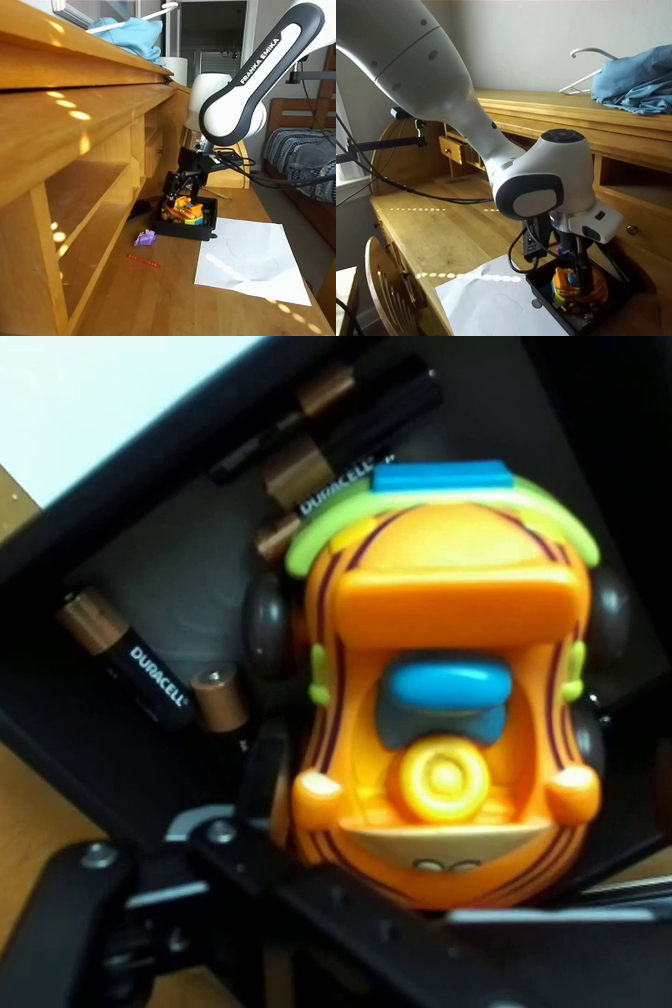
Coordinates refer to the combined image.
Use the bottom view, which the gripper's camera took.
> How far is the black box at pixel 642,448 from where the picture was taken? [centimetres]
approximately 16.6 cm
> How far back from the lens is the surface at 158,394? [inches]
approximately 6.8 in
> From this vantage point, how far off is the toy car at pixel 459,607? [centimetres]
approximately 13.2 cm
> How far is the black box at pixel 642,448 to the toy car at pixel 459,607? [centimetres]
approximately 7.4 cm
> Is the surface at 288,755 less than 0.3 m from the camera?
yes
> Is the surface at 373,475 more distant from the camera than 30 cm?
no
